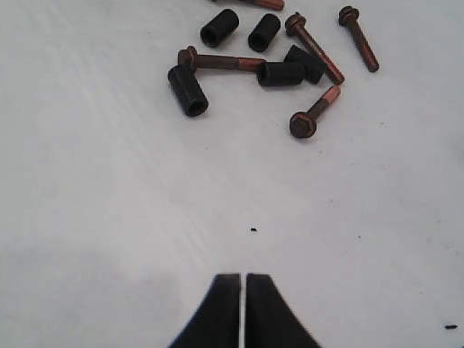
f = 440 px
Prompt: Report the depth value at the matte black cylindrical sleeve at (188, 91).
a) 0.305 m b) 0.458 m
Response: a

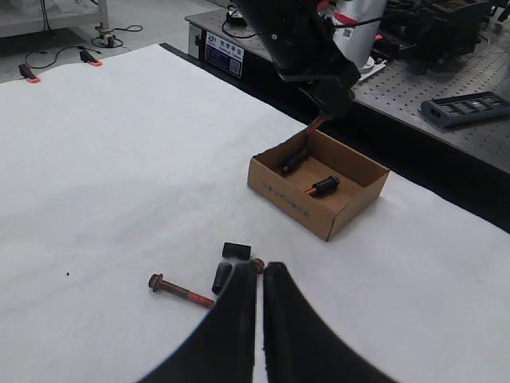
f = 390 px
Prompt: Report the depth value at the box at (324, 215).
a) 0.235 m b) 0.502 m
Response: b

